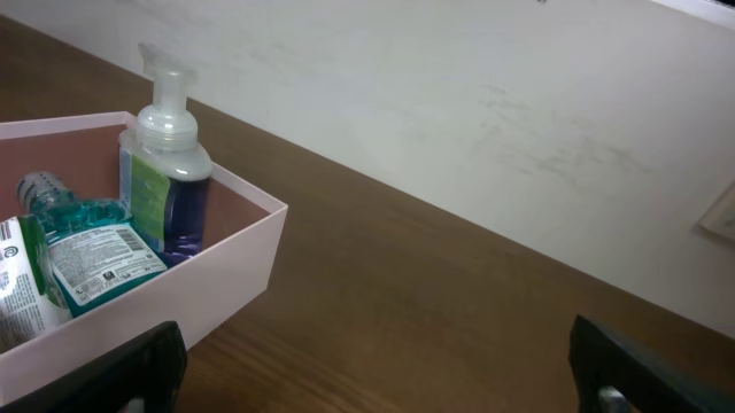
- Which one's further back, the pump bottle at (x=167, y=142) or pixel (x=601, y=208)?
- pixel (x=601, y=208)
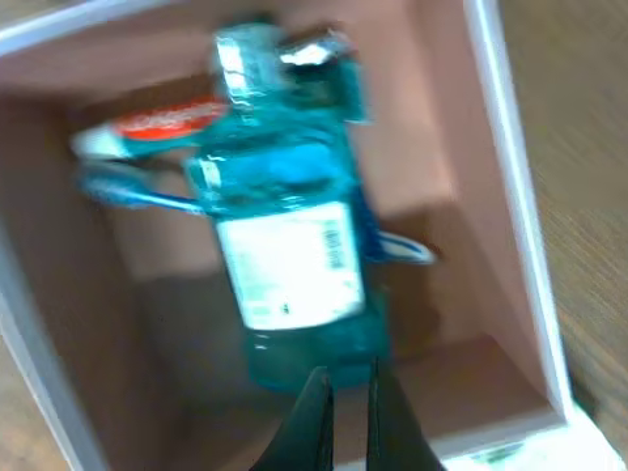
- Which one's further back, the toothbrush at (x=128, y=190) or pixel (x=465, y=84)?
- the toothbrush at (x=128, y=190)
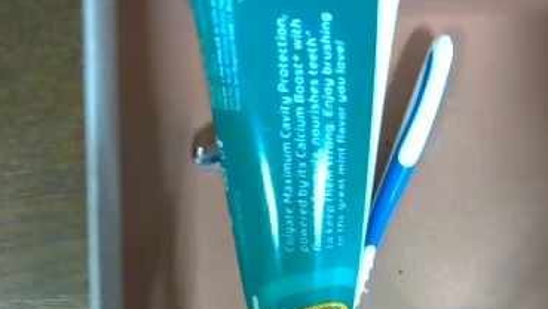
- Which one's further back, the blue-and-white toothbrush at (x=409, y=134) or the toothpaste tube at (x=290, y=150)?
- the blue-and-white toothbrush
